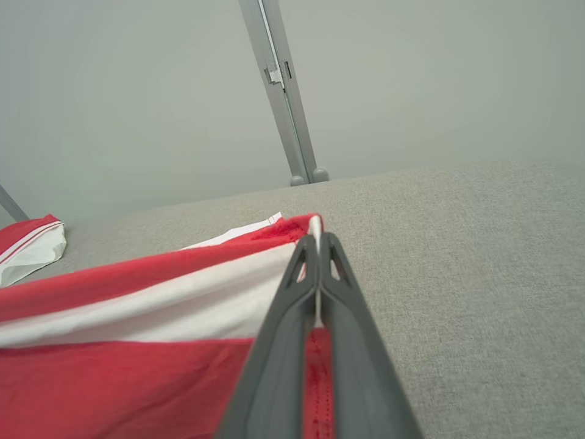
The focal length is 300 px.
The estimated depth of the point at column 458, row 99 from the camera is 24.0 in.
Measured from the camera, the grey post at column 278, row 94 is 25.7 in away.
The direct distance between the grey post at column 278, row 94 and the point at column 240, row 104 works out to 3.6 in.
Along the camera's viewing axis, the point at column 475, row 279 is 9.2 in out.
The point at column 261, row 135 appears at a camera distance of 28.1 in.
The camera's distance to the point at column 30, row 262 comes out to 16.9 in.
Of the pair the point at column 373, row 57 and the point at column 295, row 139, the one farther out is the point at column 295, row 139.
